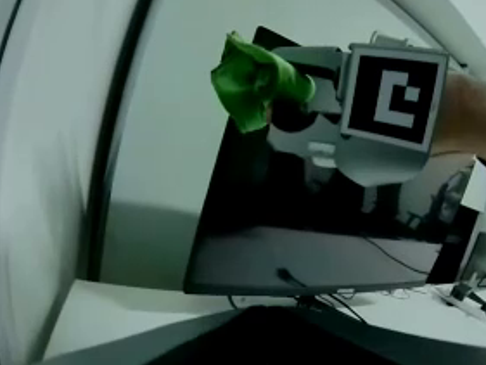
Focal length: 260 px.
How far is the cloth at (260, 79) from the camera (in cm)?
21.7
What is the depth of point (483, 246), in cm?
99.8
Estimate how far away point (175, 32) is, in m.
0.54
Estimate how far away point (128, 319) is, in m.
0.38
